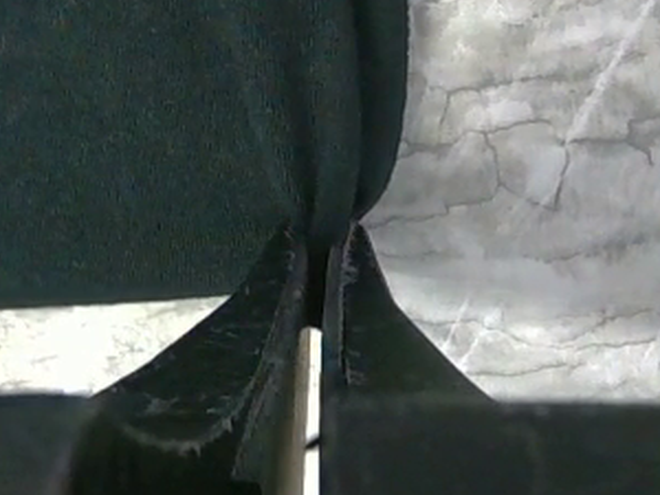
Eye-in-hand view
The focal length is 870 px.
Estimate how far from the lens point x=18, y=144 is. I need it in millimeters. 154 mm, roughly.
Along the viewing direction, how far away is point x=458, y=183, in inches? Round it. Roughly 6 in.
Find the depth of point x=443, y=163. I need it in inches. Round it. 6 in from the camera.
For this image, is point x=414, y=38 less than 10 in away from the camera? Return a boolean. True
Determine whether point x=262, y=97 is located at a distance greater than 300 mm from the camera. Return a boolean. False
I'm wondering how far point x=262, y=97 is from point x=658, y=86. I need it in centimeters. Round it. About 6 cm.
